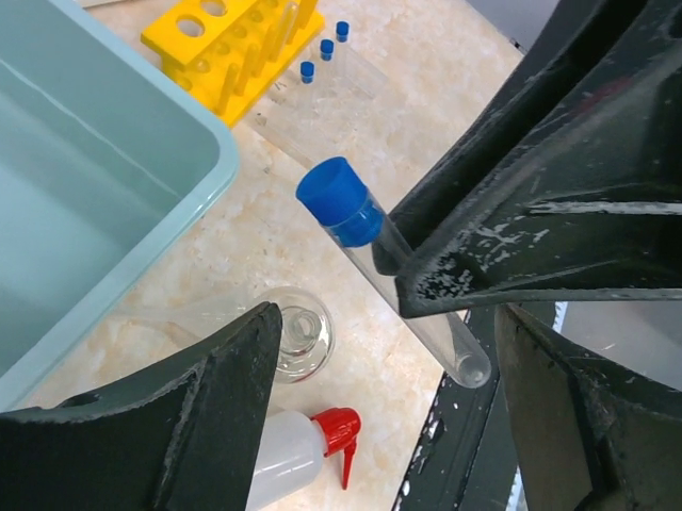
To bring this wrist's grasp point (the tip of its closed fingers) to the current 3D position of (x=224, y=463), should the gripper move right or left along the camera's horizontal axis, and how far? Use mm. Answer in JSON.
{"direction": "left", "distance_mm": 40}

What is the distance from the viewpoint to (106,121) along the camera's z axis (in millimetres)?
361

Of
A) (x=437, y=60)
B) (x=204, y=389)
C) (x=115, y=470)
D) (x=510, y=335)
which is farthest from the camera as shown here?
(x=437, y=60)

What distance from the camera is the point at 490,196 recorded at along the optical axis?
0.314 feet

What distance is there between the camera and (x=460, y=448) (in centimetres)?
45.0

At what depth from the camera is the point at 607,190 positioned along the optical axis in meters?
0.102

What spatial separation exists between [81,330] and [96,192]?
197 mm

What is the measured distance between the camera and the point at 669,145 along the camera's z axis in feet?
0.328

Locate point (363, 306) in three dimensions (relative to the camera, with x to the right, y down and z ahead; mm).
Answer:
(24, 51, 462)

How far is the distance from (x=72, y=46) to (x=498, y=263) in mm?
322

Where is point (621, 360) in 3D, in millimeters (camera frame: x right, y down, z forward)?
(372, 139, 573)

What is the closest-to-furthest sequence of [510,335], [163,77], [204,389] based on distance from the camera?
[204,389] → [510,335] → [163,77]

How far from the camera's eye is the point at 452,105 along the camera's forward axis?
603mm

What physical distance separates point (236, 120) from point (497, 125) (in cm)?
40.0

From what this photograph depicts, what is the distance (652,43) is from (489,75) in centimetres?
63.1

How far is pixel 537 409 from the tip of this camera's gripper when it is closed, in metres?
0.058

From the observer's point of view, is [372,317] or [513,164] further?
[372,317]

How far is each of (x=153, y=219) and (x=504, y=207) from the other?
36.5 cm

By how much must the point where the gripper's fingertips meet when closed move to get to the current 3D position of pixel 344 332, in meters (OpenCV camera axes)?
(-0.010, 0.055, 0.298)

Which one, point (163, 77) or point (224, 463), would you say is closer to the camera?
point (224, 463)

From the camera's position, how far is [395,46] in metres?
0.595

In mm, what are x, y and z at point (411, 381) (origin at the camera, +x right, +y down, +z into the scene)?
(72, 126, 456)

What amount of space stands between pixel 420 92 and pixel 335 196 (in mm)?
543

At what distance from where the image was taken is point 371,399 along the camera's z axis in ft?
1.428

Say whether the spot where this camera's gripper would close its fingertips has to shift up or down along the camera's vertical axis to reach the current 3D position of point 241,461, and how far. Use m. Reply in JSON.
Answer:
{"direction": "down", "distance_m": 0.031}

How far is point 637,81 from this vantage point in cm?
8.3

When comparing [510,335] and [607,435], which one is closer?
[607,435]
